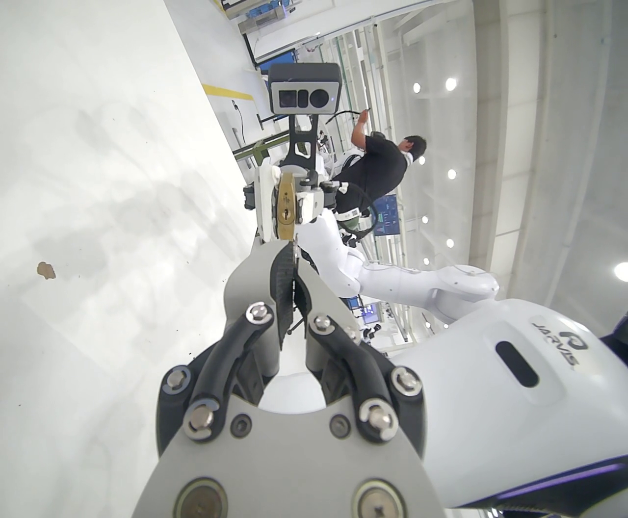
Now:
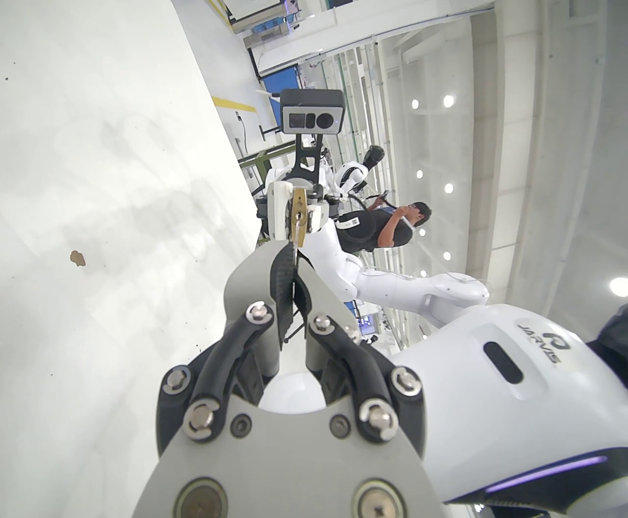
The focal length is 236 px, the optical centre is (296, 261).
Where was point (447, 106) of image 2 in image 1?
[450, 89]
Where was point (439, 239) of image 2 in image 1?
[442, 226]
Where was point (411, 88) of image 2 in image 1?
[412, 71]
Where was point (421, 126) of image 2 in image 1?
[422, 111]
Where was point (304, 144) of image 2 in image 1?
[299, 128]
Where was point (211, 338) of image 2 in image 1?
[206, 339]
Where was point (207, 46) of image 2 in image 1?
[200, 33]
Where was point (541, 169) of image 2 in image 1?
[547, 153]
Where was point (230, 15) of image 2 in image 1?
[224, 1]
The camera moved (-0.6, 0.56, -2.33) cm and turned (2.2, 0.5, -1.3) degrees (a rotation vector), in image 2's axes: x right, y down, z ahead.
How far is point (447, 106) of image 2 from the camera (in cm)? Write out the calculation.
Same point in image 1: (450, 89)
Lens distortion: too large to triangulate
Depth by eye: about 353.5 cm
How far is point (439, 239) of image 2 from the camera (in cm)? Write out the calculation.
Same point in image 1: (442, 226)
Lens distortion: small
With the camera's turn undone = (442, 226) rotated by (-2.2, -0.5, 1.3) degrees = (439, 239)
Shift in x = 439 - 439 = 0 px, too small to triangulate
Depth by eye: about 480.1 cm
